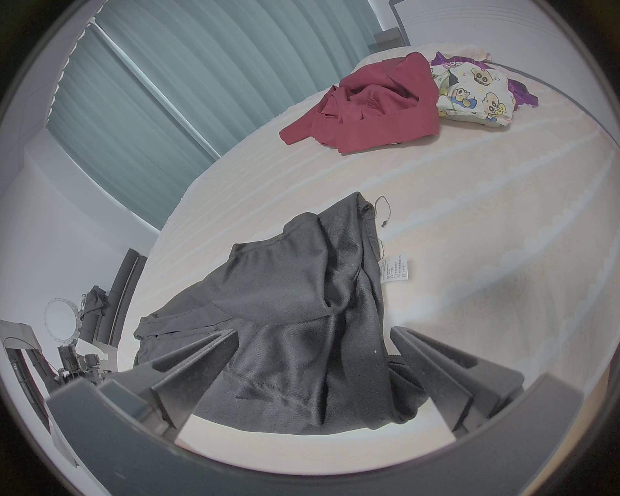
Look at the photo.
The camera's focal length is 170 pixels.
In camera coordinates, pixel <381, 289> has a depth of 12.3 cm.
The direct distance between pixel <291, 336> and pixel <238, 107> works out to 163.3 cm.
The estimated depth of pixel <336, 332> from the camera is 11.6 cm.
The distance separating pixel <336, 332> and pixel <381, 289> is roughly 4.7 cm.
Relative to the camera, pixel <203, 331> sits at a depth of 18.7 cm.
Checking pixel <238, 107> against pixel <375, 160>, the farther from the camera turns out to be pixel <238, 107>.
